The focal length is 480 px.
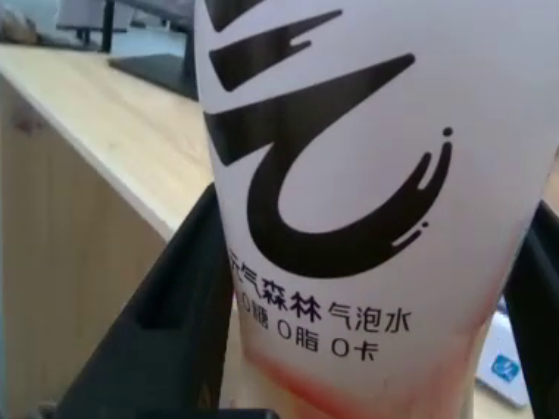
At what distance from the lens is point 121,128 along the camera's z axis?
0.722 meters

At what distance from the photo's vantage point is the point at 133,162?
63.0 cm

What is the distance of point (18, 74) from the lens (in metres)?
0.831

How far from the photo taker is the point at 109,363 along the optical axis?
77mm

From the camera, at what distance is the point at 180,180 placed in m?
0.611

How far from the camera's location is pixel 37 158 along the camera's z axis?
0.961 metres

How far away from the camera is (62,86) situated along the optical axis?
82.9 cm
